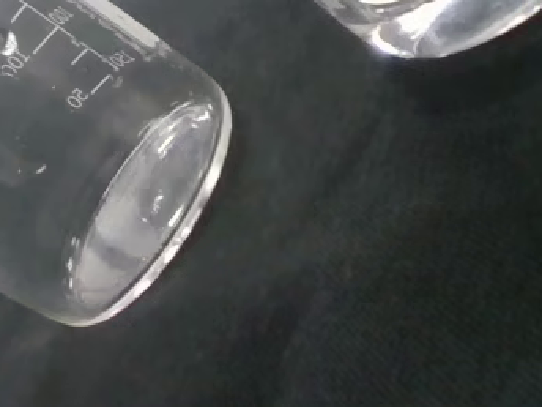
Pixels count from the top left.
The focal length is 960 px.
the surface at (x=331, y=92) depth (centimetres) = 16.9
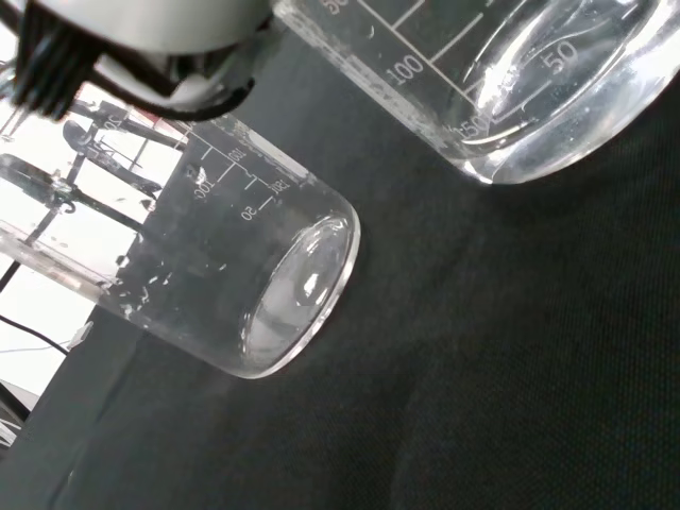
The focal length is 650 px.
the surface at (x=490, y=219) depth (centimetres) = 13.4
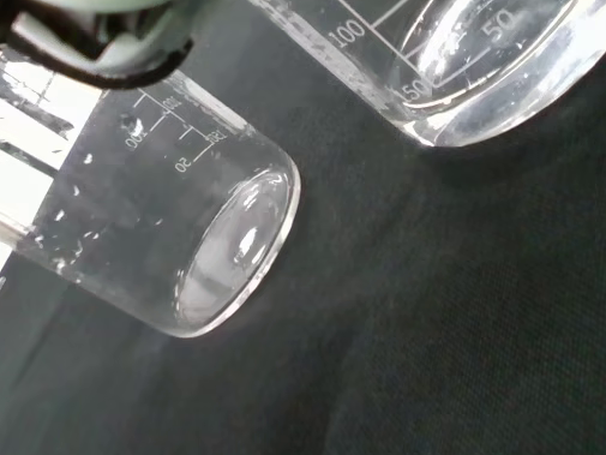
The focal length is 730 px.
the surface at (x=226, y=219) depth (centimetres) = 18.6
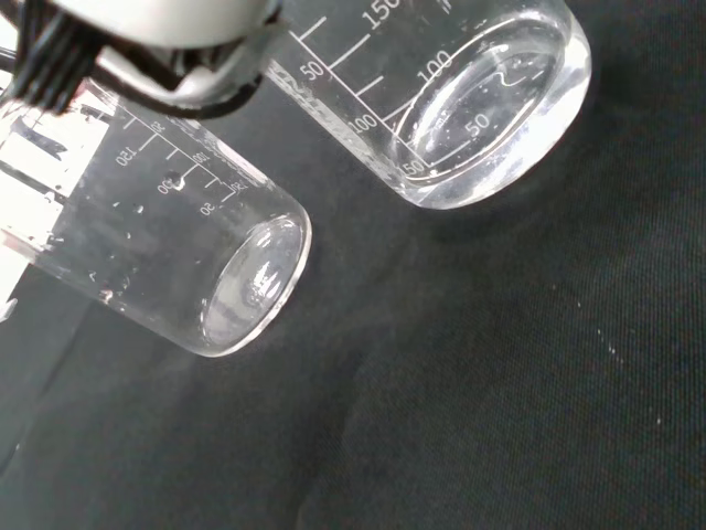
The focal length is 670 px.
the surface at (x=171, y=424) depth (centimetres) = 21.8
